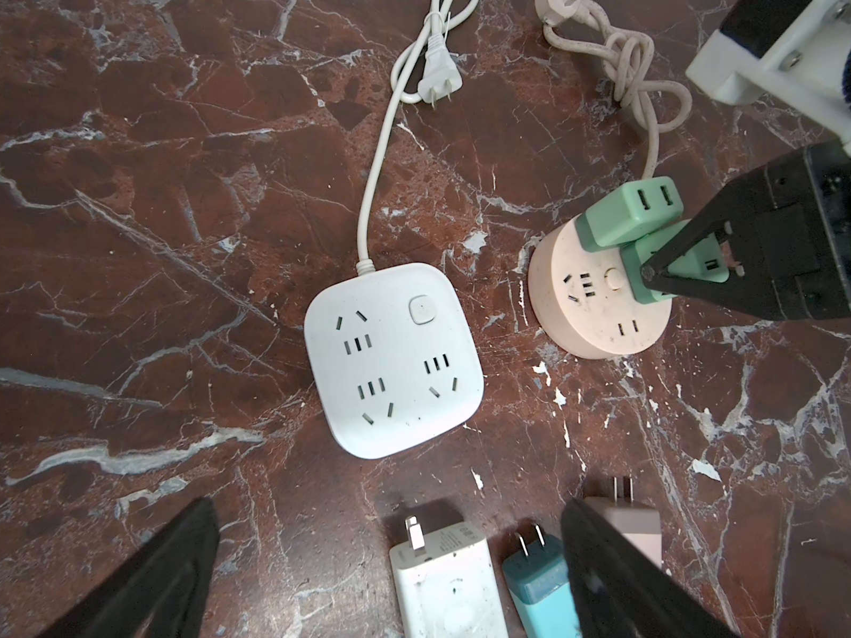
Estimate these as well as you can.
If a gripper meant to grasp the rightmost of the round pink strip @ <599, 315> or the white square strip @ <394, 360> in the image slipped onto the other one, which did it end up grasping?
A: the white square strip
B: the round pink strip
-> A
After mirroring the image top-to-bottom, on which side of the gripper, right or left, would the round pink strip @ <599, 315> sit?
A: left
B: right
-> B
